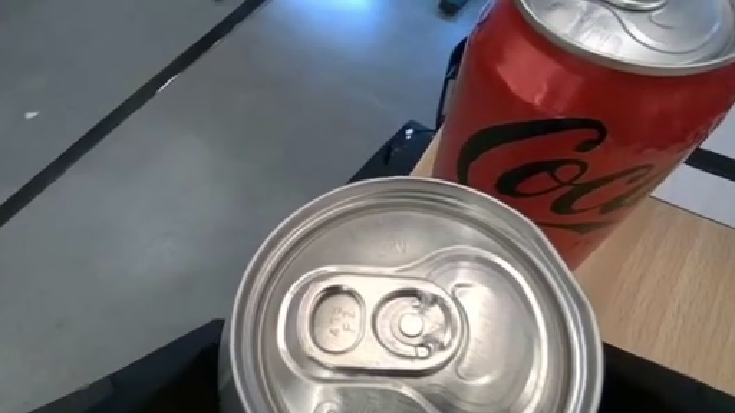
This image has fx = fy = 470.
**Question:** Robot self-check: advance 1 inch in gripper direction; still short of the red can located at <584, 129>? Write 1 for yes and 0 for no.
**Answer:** 0

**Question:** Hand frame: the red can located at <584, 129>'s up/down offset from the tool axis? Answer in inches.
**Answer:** 1.9 inches up.

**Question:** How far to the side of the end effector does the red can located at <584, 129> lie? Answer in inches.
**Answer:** 1.9 inches to the right.

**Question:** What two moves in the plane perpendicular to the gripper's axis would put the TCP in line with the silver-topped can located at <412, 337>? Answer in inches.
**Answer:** 0.2 inches to the right, then 0.8 inches up.

